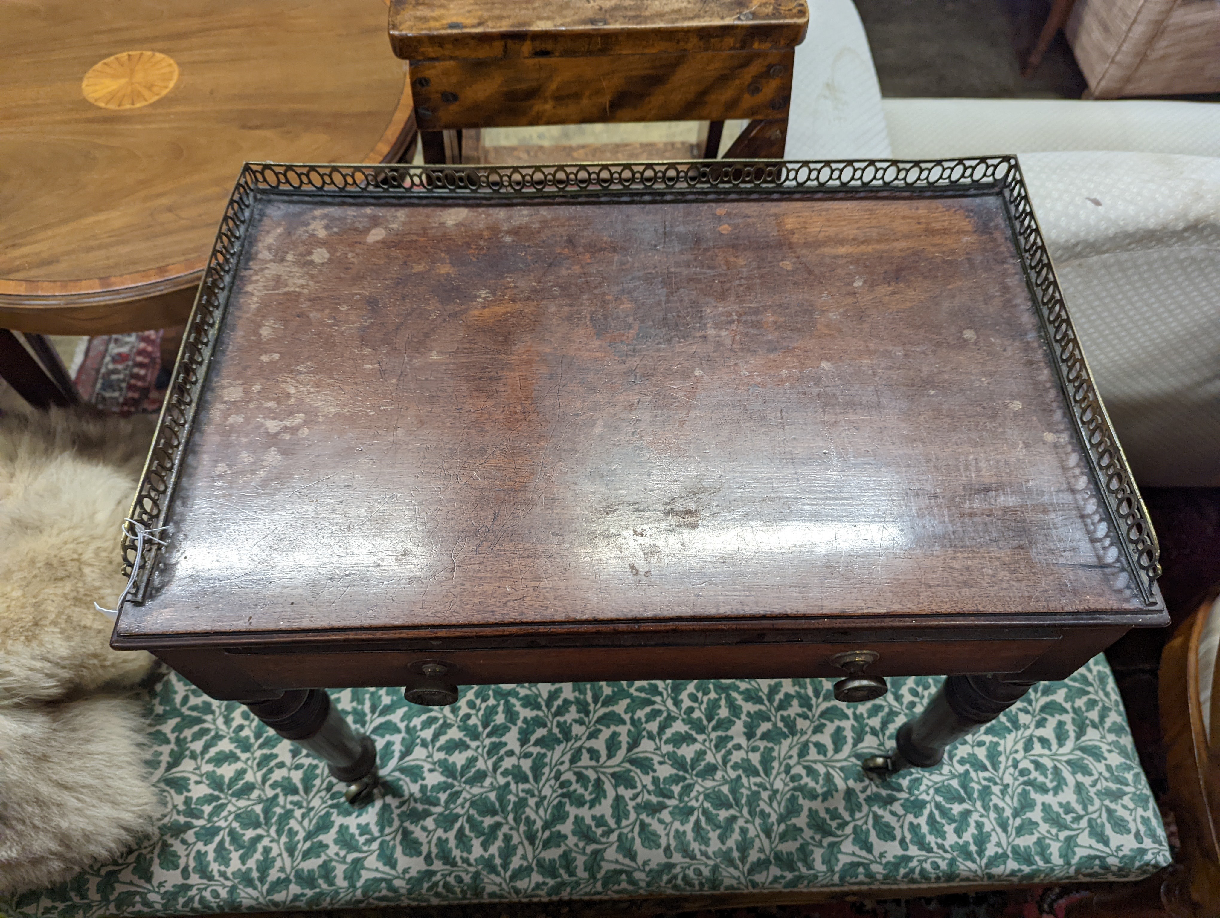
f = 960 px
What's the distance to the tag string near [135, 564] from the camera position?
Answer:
587 mm.
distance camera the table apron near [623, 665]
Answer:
646 mm.
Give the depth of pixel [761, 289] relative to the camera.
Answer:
719 mm.
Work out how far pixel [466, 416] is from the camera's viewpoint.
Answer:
657 mm.
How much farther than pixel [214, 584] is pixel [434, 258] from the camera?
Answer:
148 mm.
